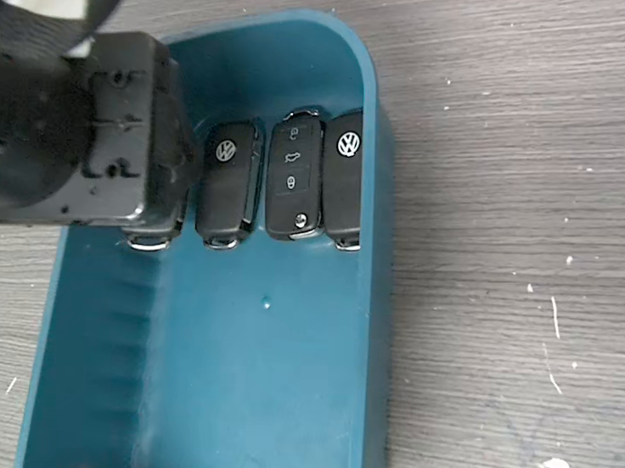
- How far does the spot at x=140, y=283 lie from the point of view of this shot? I need it in cm. A rough figure will do. Leave out the unit.
= 34
- What distance separates the box at pixel x=249, y=374 from the camera? I need it in cm. A rough figure will do. Leave out the unit.
= 31
- The spot at x=118, y=417 is how far from the camera? I need it in cm. A rough figure will do. Leave out the unit.
= 33
- Tell me the distance from the viewpoint to the spot at x=122, y=156. I need it in cm. A rough figure will do. Leave out the unit.
= 21
- The spot at x=257, y=202 nearer to the lens than the spot at x=513, y=193?
= no
- How far is the box at pixel x=249, y=374 away from the spot at x=118, y=417? I need it in cm. A rough figure will do. Leave out the unit.
= 7
